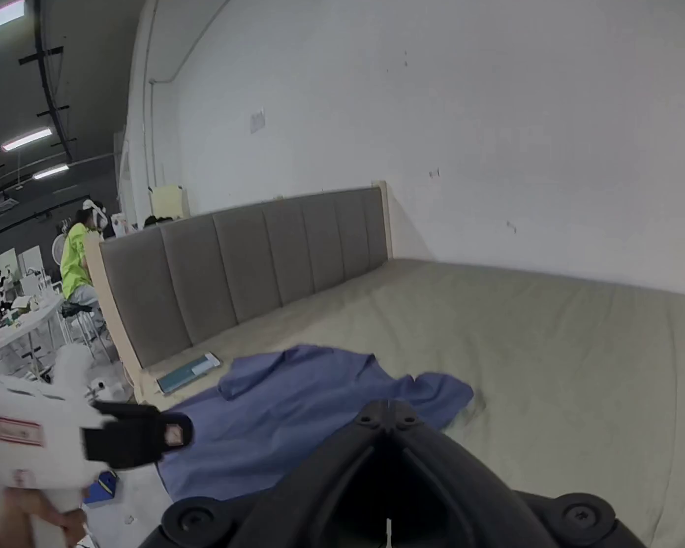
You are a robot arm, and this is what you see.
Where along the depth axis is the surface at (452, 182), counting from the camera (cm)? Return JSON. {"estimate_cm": 107.0}
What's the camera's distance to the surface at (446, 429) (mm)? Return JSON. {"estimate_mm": 345}
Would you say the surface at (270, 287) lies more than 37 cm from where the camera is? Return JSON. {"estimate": true}
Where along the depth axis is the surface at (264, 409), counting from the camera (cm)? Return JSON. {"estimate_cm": 44.5}
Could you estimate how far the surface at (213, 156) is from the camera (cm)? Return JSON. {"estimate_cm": 259.6}
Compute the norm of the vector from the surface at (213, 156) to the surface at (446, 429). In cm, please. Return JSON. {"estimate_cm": 306.8}
